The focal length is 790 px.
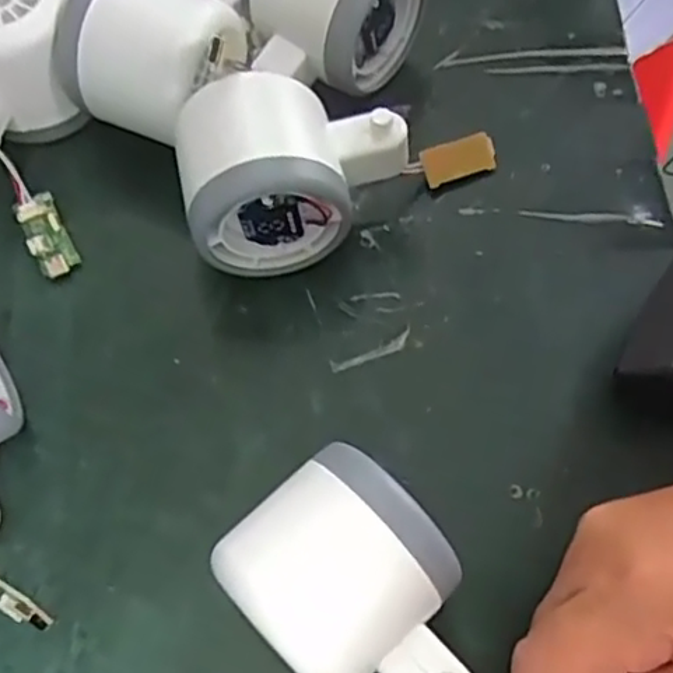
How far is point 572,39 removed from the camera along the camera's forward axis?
363 mm

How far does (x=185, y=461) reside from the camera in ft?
0.931

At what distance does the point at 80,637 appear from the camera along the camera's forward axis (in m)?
0.259

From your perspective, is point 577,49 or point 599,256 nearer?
point 599,256

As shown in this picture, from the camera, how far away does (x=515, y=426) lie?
0.287 m

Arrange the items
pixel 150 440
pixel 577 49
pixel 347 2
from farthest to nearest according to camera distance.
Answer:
pixel 577 49 > pixel 347 2 > pixel 150 440

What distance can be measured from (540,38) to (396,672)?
283 mm

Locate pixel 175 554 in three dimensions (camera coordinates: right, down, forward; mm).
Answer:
(-55, 75, 270)

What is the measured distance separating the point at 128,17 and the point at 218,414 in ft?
0.504

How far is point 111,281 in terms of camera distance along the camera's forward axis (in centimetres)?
31.9

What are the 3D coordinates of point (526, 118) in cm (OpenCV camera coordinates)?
(8.4, -9.6, 34.8)

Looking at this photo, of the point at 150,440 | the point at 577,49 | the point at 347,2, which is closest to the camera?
the point at 150,440

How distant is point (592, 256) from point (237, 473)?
6.55 inches

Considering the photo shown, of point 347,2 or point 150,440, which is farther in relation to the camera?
point 347,2

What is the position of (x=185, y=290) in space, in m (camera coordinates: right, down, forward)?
(-0.059, -0.018, 0.316)

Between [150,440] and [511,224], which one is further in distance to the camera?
[511,224]

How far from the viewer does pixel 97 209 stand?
1.092ft

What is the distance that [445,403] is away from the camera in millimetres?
291

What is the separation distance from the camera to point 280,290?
31.4cm

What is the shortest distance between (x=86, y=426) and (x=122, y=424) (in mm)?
13

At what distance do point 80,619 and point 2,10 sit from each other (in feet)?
0.735

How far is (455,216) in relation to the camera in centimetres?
32.7

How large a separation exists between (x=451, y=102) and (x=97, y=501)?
0.223m
